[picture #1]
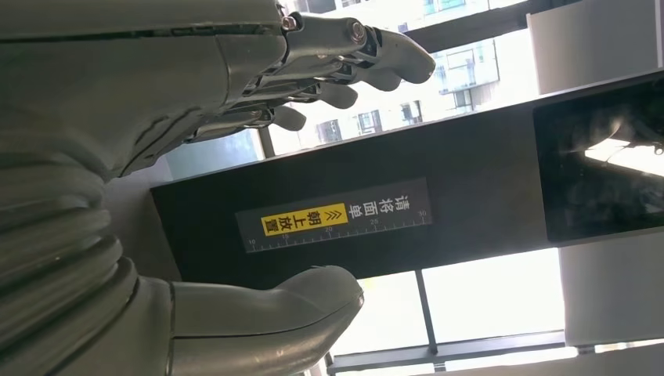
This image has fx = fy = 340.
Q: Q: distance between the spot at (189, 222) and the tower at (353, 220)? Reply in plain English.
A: Roughly 16.9 cm in a straight line.
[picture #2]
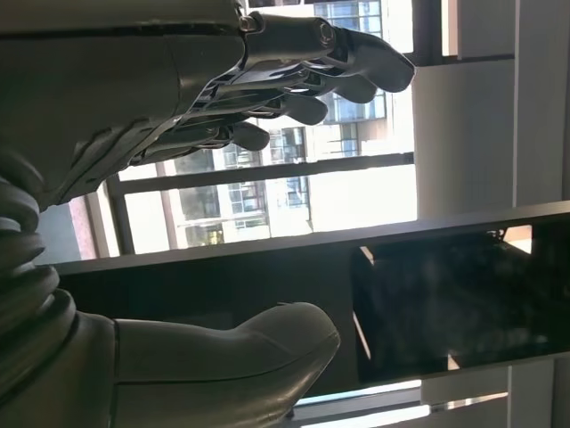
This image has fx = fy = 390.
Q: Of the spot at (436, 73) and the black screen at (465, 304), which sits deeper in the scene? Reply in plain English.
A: Probably the spot at (436, 73).
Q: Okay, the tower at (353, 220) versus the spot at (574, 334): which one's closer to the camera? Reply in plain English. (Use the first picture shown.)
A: The tower at (353, 220), by the look of it.
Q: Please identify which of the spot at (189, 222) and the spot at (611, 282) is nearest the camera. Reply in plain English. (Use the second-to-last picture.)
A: Should be the spot at (189, 222).
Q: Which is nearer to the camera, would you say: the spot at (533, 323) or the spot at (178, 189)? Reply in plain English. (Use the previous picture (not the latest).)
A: The nearer one is the spot at (178, 189).
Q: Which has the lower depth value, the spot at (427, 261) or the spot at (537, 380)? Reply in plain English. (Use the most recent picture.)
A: The closer one is the spot at (427, 261).
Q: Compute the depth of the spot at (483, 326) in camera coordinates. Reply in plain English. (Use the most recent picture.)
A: Close to 29.9 cm.
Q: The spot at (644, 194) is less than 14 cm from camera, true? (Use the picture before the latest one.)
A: no
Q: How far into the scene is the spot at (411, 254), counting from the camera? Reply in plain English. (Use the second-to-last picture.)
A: About 32.0 cm from the camera.
